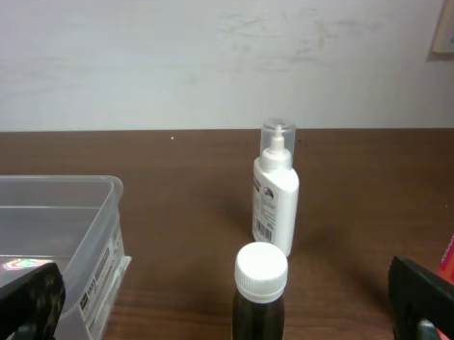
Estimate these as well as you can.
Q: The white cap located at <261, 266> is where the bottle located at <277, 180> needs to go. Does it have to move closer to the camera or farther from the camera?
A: closer
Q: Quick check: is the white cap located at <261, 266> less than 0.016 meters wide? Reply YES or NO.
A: NO
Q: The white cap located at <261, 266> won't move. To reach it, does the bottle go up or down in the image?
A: down
